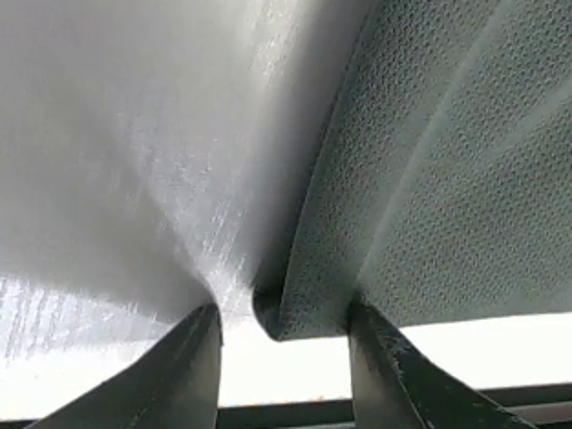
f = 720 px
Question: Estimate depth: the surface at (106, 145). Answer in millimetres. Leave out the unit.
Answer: 112

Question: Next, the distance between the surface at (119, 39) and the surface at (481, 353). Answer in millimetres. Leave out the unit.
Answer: 144

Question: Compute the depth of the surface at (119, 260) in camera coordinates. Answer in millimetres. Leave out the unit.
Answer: 129

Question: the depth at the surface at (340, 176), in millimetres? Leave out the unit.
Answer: 128

